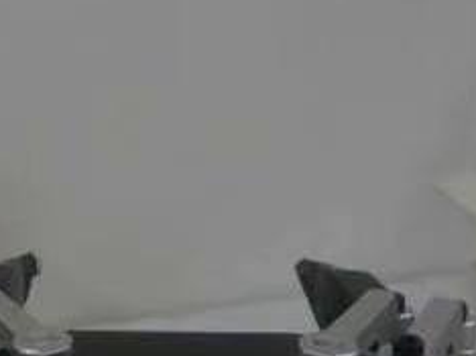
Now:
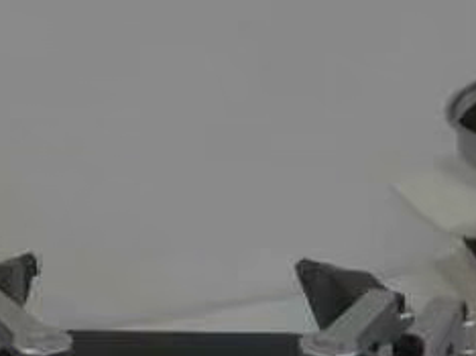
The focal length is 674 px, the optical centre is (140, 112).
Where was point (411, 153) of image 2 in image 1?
[449, 153]
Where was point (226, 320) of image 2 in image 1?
[257, 313]
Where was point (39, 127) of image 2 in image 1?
[77, 116]
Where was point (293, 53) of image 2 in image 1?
[333, 50]
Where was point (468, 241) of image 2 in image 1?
out of view
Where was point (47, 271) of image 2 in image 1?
[81, 258]
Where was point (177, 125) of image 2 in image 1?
[214, 118]
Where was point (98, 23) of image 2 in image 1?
[138, 15]
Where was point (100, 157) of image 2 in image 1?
[136, 148]
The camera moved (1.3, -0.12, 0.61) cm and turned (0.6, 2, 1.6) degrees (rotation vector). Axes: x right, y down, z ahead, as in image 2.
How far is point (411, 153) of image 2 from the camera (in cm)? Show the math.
Match in image 1: (449, 153)
Lens distortion: small
Without the rotation = (449, 153) rotated by (-0.6, -2, -1.6) degrees = (422, 151)
Shift in x = 422 − 411 = 11 px
Pixels from centre = 422 − 140 = 282 px
Depth = (focal length × move right − pixels from centre × move ahead) / shift = (674 × 1.3 − 282 × 0.61) / 11 = (876.2 − 172.02) / 11 = 704.18 / 11 = 64.0 cm
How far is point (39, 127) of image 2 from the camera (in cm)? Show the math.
Match in image 1: (77, 116)
Lens distortion: small
Without the rotation = (77, 116) rotated by (-0.6, -2, -1.6) degrees = (53, 125)
Shift in x = 53 − 39 = 14 px
Pixels from centre = 53 − 140 = -87 px
Depth = (focal length × move right − pixels from centre × move ahead) / shift = (674 × 1.3 − (-87) × 0.61) / 14 = (876.2 − (-53.07)) / 14 = 929.27 / 14 = 66.4 cm
